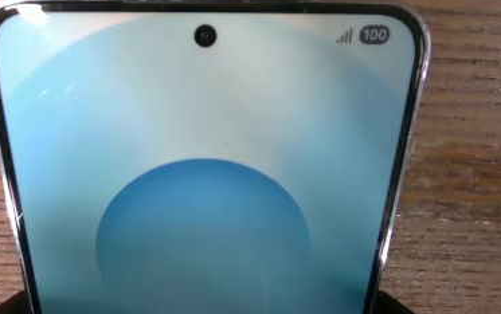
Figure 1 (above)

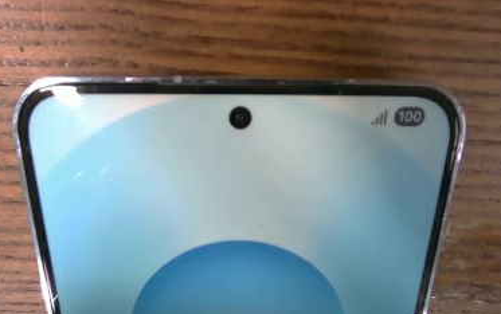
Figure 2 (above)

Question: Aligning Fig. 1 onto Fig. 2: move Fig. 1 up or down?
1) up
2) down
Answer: 2

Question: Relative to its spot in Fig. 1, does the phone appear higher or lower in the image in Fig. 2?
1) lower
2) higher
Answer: 1

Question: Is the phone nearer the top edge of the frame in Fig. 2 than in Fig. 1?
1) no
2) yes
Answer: 1

